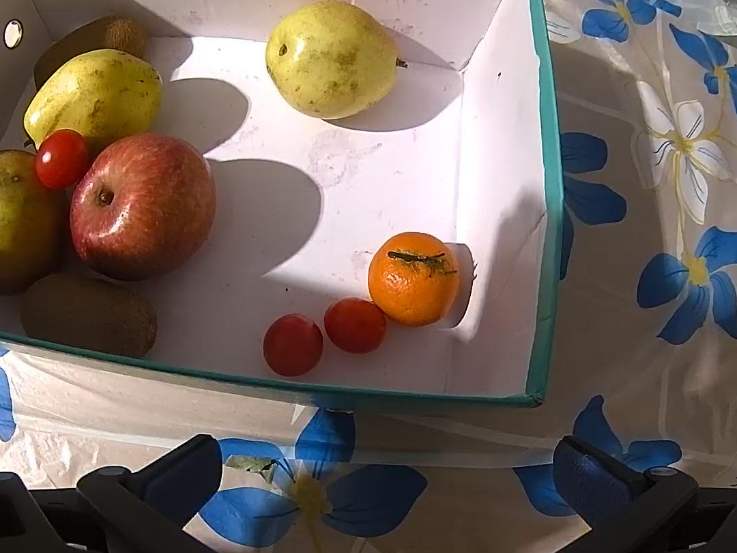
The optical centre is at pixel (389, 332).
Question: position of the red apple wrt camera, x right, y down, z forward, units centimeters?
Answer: (-9.5, -4.7, 18.2)

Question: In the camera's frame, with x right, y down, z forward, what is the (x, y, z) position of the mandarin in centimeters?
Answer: (1.2, -2.0, 21.3)

